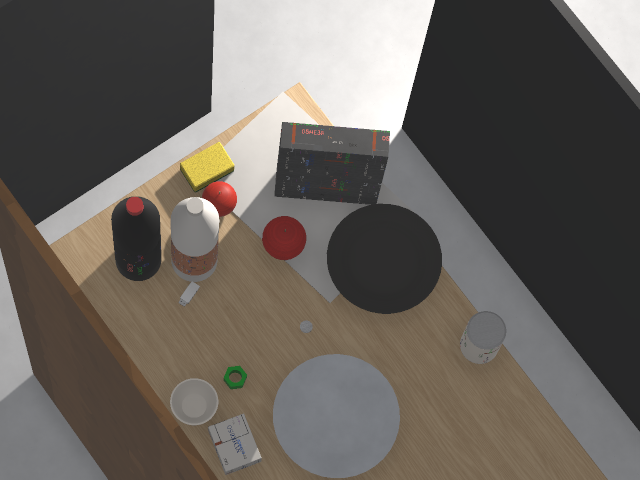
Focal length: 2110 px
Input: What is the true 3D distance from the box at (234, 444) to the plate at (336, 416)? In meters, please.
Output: 0.20
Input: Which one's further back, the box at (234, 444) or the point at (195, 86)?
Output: point at (195, 86)
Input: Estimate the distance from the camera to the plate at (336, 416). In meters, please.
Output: 3.94
